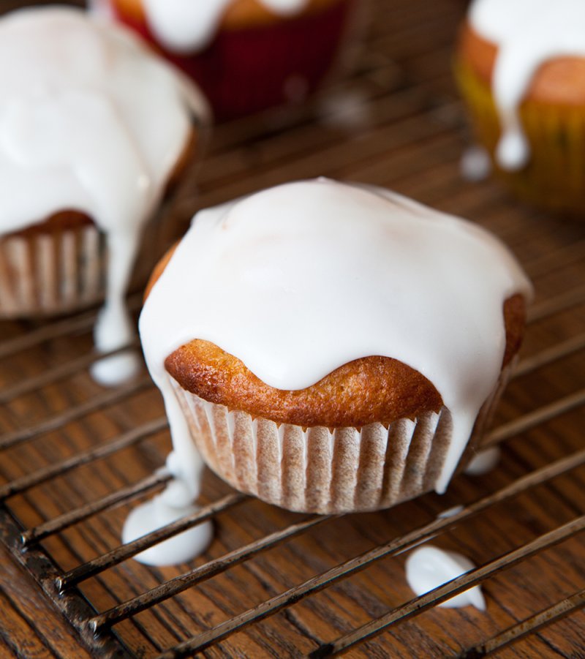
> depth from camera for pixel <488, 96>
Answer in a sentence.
It's about 37.2 centimetres away.
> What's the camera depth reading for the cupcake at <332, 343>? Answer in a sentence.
Its depth is about 27.0 centimetres.
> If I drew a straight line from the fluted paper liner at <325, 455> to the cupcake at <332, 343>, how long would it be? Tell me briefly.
Close to 2.4 centimetres.
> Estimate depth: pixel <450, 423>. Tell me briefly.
About 28.0 centimetres from the camera.
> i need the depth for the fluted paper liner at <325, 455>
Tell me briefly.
Depth: 28.1 centimetres.
